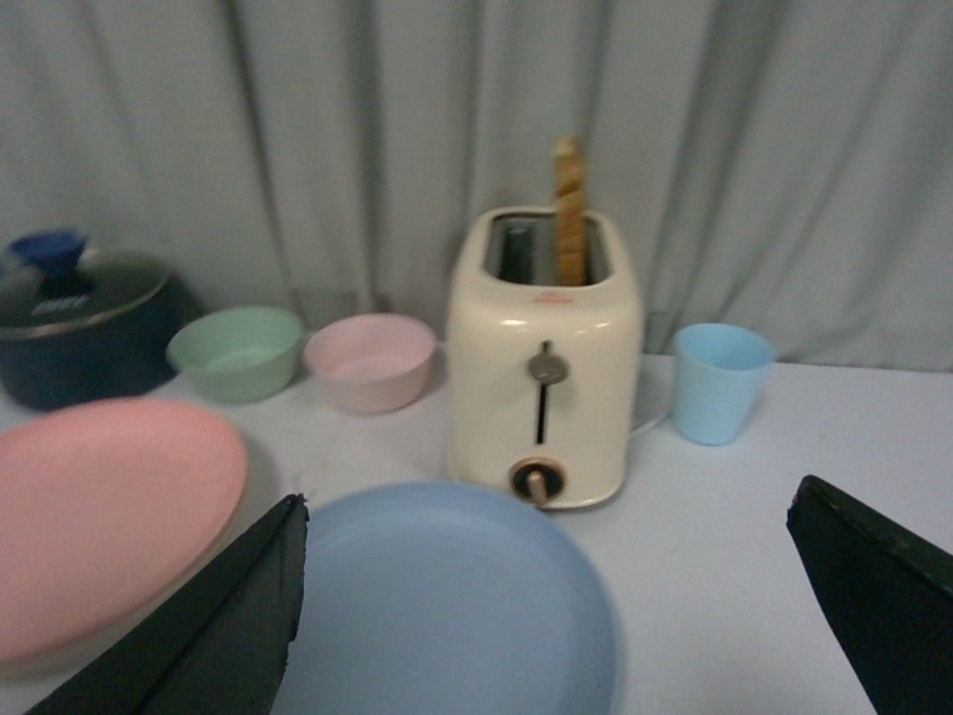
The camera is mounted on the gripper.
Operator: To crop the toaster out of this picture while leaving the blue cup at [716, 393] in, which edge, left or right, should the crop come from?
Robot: Left
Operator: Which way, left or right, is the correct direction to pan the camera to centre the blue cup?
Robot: Right
